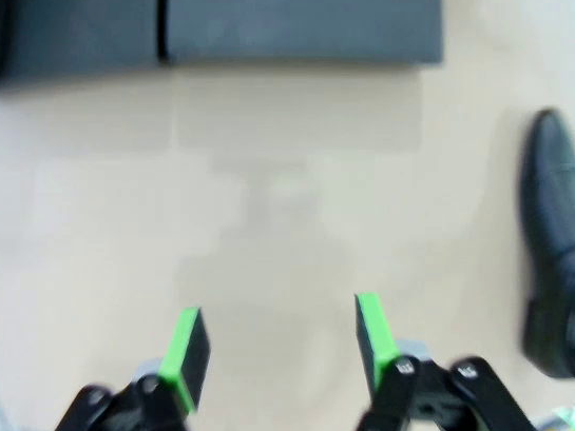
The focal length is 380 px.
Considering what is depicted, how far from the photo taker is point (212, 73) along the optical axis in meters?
0.32

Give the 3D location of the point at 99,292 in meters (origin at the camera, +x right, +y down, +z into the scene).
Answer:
(-0.174, 0.072, 0.323)

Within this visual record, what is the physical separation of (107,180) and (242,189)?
12.4cm

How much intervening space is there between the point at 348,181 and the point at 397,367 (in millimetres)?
243

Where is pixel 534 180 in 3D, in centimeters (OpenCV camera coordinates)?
(23.8, -3.3, 31.5)

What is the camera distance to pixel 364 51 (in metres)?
0.27

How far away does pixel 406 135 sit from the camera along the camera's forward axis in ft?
1.08

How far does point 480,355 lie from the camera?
0.35 meters

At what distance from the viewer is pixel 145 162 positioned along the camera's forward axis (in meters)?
0.32

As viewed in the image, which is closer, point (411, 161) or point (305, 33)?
point (305, 33)

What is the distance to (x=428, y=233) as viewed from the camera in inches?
13.26

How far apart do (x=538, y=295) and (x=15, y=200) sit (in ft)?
1.72

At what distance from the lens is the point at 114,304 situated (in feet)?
1.06

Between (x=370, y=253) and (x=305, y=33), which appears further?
(x=370, y=253)

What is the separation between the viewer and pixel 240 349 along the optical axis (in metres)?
0.33

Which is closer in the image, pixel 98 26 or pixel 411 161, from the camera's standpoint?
pixel 98 26

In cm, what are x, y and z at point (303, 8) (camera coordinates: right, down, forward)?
(1.3, -15.1, 25.3)

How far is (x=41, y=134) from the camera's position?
12.23 inches

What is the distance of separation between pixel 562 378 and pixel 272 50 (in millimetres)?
397

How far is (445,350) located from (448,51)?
0.29 m

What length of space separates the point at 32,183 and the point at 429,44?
1.232 feet
